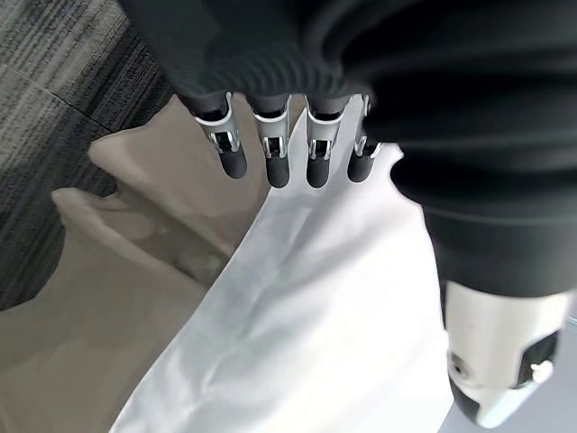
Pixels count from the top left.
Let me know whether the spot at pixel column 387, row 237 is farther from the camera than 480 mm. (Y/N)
N

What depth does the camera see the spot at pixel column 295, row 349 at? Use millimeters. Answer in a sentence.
The spot at pixel column 295, row 349 appears at a camera distance of 200 mm.

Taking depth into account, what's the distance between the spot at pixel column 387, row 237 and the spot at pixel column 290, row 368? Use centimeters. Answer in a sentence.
A string stretched from the spot at pixel column 387, row 237 to the spot at pixel column 290, row 368 would measure 12.1 cm.

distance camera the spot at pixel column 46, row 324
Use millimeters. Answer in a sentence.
From where the picture was taken, the spot at pixel column 46, row 324 is about 298 mm away.

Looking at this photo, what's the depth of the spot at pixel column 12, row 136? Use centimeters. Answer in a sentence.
The camera is separated from the spot at pixel column 12, row 136 by 42.3 cm.

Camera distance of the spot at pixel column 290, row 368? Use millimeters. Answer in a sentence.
The spot at pixel column 290, row 368 has a depth from the camera of 196 mm.

